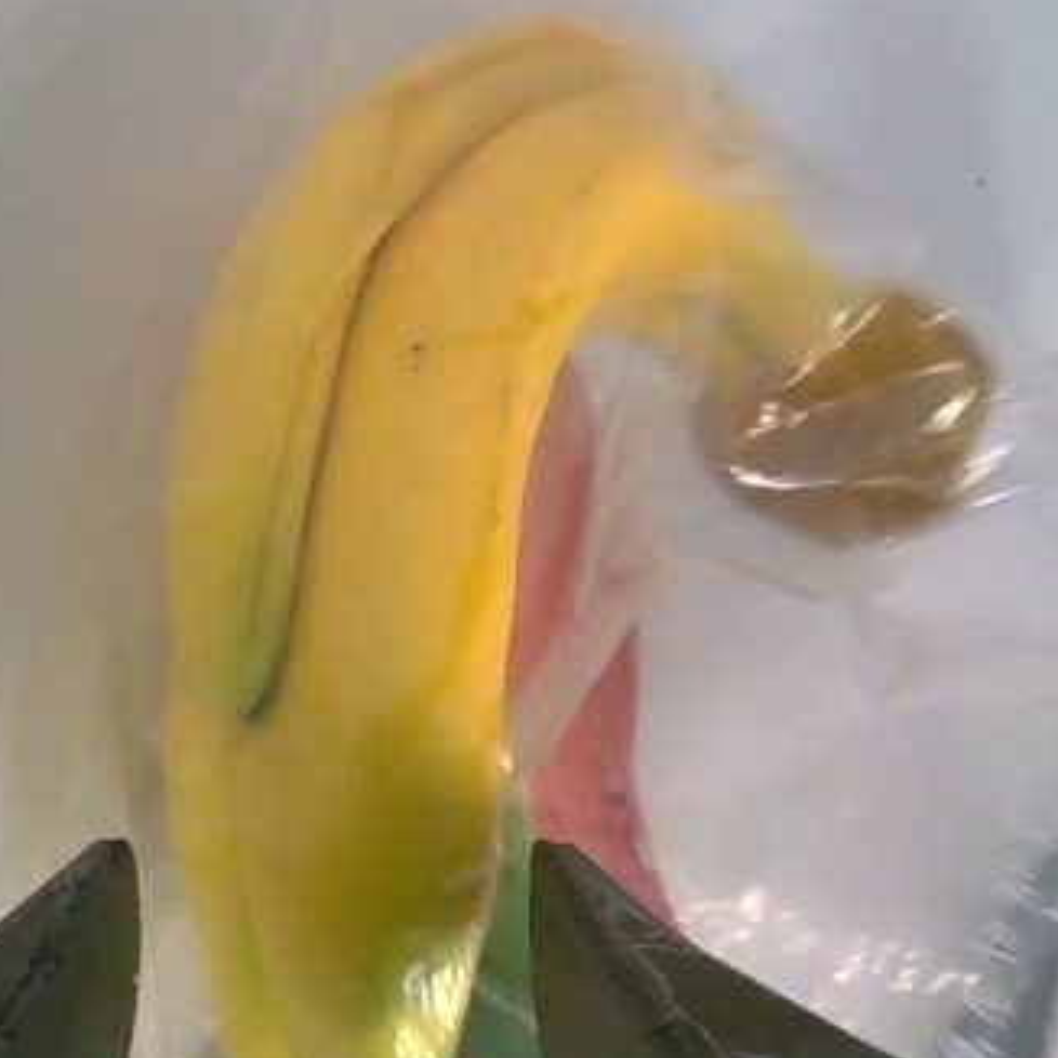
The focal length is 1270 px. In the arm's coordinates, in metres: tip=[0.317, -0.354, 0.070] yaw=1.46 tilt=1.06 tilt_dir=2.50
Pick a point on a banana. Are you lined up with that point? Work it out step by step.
Banana: pixel (511, 202)
Going straight down, the gripper lands at: (331, 873)
Gap right in the image ≈ 0.023 m
Gap up in the image ≈ 0.082 m
Image right, in the arm's axes = (cos(yaw), sin(yaw)) = (cos(1.46), sin(1.46)) = (0.111, 0.994)
Image up, in the arm's axes = (-sin(yaw), cos(yaw)) = (-0.994, 0.111)
Move = gap right · image right + gap up · image up = 0.023 · (0.111, 0.994) + 0.082 · (-0.994, 0.111) = (-0.079, 0.032) m
Goal = tip + move = (0.317, -0.354) + (-0.079, 0.032) = (0.238, -0.322) m
Length of the move = √((-0.079)² + 0.032²) = 0.085 m
Lined up (within 0.02 m)? 0.085 ≥ 0.02, so no
